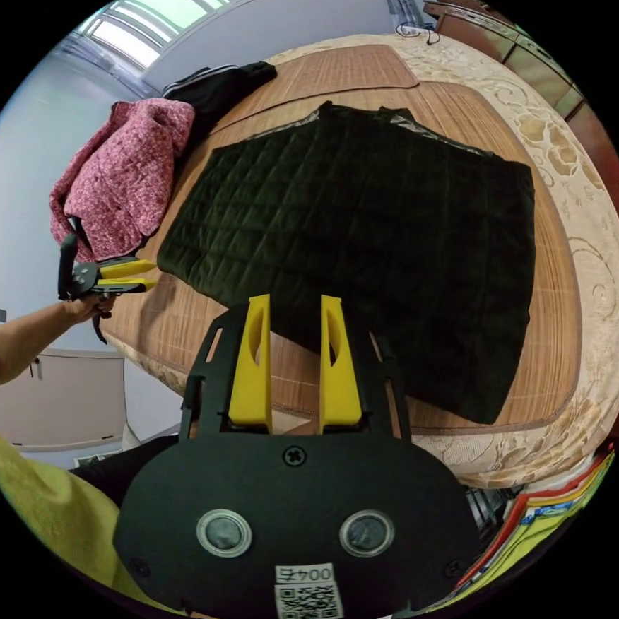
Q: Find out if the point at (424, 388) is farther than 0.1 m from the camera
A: yes
